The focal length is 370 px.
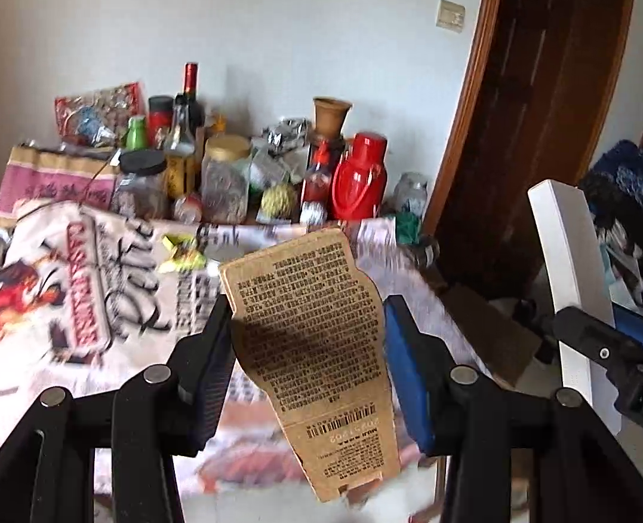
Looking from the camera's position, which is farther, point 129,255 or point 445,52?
point 445,52

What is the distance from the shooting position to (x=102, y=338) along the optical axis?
1.435 feet

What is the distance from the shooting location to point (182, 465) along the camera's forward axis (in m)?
0.374

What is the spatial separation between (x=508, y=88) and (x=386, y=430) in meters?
1.972

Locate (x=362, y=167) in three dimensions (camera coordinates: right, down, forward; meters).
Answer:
(0.078, -0.177, 0.681)

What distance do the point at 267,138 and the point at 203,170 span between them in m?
0.284

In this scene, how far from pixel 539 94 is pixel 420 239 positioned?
1119 mm

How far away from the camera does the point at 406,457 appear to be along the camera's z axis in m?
0.537

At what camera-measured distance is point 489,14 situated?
81.9cm

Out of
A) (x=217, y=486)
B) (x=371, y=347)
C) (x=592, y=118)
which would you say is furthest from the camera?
(x=592, y=118)

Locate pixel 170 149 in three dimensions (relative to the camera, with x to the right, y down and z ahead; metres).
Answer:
(-0.302, -0.217, 0.662)

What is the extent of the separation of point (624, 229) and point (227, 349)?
1686 millimetres

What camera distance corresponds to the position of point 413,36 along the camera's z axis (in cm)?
84.8

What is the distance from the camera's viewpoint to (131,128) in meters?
0.695

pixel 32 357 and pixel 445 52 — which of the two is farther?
pixel 445 52

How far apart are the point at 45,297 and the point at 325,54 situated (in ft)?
2.745

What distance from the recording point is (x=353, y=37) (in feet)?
2.686

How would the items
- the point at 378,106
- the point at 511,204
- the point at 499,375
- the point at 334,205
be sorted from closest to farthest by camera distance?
the point at 334,205 → the point at 499,375 → the point at 378,106 → the point at 511,204

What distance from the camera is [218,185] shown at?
2.199 ft

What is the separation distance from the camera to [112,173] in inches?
24.59

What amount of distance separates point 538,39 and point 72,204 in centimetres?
196.4

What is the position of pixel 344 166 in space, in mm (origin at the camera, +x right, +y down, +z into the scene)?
(47, -186, 706)
